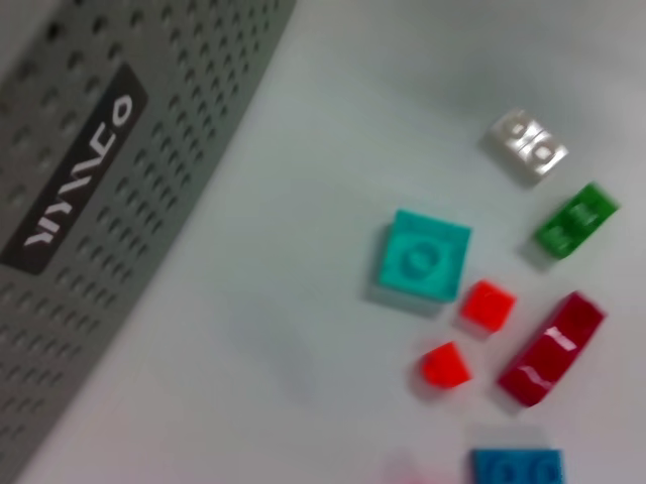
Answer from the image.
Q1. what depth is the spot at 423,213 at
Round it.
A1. 26cm

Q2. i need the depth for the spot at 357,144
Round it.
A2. 27cm

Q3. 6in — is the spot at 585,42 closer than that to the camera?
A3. No

